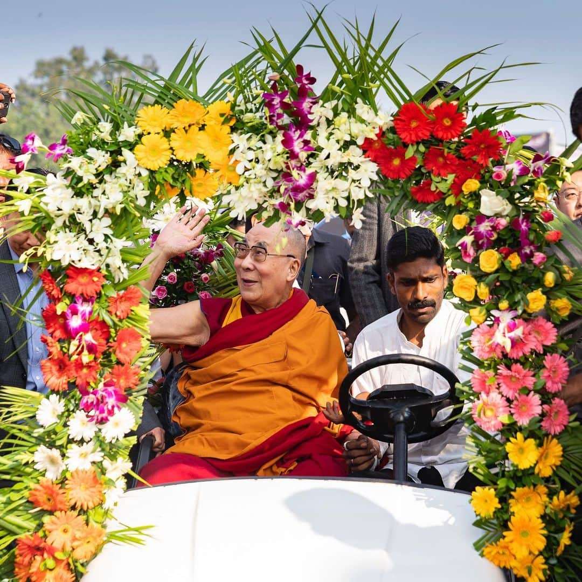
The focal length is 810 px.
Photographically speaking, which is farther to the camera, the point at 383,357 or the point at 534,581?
the point at 383,357

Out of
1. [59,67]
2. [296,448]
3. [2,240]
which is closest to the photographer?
[2,240]

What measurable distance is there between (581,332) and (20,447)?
1.99 meters

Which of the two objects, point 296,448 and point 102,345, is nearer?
point 102,345

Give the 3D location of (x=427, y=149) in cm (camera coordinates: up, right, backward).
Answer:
(50, 48, -285)

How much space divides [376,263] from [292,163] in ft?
5.90

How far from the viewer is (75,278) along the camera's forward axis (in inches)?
112

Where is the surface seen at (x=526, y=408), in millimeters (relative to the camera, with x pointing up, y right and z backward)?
(-375, 752, -2586)

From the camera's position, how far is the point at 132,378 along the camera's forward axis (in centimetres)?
285

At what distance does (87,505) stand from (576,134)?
2034 mm

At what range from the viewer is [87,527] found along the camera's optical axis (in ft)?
8.67

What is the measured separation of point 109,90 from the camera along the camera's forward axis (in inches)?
131

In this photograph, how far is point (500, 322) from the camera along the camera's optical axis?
2686 millimetres

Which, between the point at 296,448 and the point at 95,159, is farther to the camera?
the point at 296,448

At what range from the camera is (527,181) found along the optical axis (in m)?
2.71

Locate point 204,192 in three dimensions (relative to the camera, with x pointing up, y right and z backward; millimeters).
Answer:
(367, -323, -3021)

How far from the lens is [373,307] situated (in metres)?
4.57

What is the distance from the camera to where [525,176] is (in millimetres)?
2689

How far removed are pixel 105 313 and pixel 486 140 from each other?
1.45 meters

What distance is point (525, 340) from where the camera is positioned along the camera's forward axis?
2.64m

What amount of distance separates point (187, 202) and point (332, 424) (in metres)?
1.59

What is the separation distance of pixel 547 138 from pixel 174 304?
20589 mm

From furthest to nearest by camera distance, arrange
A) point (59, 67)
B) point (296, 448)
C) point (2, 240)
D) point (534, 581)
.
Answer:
point (59, 67)
point (296, 448)
point (2, 240)
point (534, 581)
